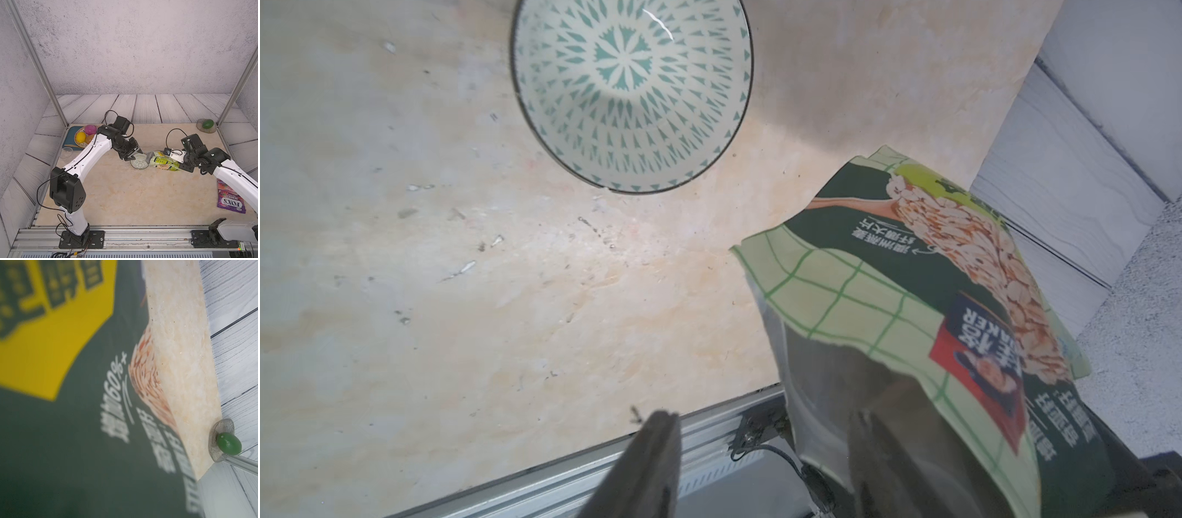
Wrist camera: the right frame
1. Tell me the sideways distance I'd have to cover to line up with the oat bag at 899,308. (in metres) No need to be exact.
right by 0.05m
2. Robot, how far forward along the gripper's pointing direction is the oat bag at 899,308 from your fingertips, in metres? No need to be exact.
about 0.04m
